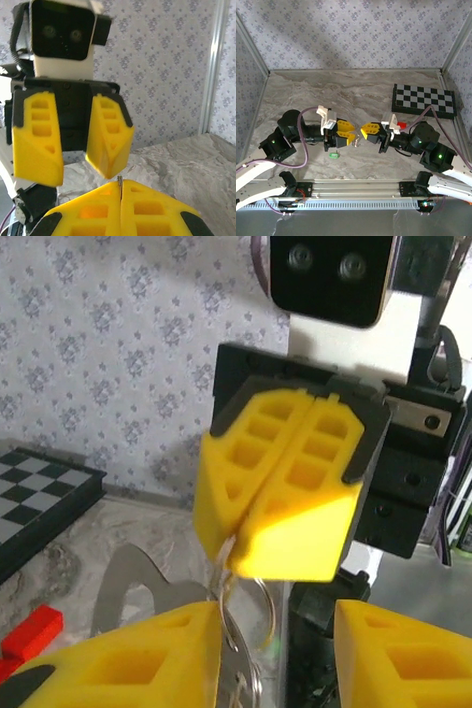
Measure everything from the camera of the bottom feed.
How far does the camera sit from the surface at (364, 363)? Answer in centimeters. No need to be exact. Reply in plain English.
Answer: Seen from the camera, the surface at (364, 363) lies at a depth of 17 cm.
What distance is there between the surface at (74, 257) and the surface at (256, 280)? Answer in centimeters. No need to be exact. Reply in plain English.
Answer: The surface at (74, 257) and the surface at (256, 280) are 28 cm apart.
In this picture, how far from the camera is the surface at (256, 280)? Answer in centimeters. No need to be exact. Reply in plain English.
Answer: The surface at (256, 280) sits 64 cm from the camera.
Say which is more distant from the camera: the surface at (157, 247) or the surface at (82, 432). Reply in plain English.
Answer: For the surface at (157, 247) versus the surface at (82, 432), the deeper object is the surface at (82, 432).
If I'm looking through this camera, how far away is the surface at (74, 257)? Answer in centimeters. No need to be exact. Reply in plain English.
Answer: From the lens, the surface at (74, 257) is about 66 cm away.
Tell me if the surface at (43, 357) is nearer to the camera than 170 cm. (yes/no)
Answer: Yes
